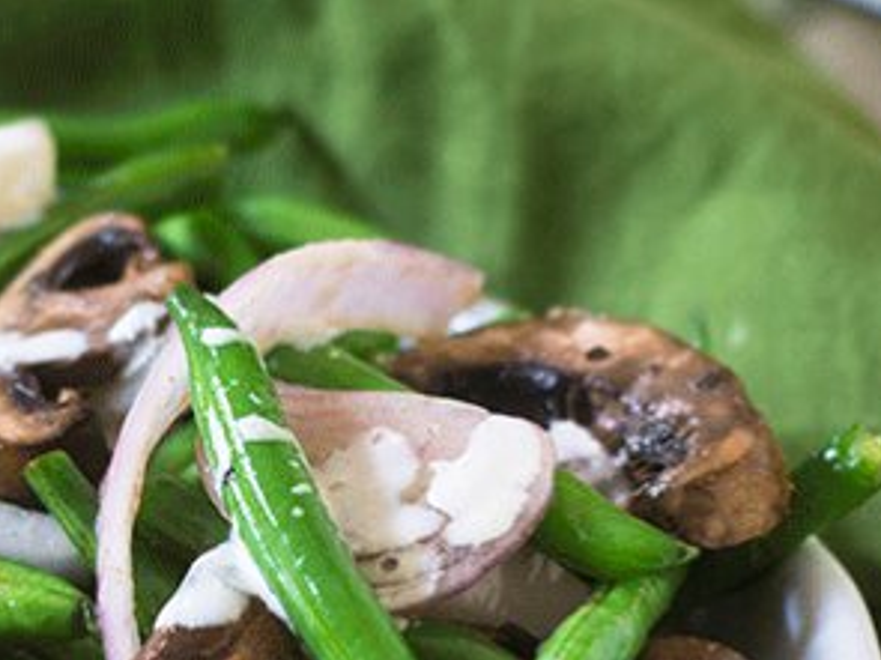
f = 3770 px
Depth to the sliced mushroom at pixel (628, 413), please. Around 42.7 cm.
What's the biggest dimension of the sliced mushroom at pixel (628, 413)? around 4.4 cm
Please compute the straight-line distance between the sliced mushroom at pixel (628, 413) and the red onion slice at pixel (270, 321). Best guess: 4.2 cm.
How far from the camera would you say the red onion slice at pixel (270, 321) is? Roughly 43.4 cm.
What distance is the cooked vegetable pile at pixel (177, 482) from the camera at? About 42.5 cm from the camera.
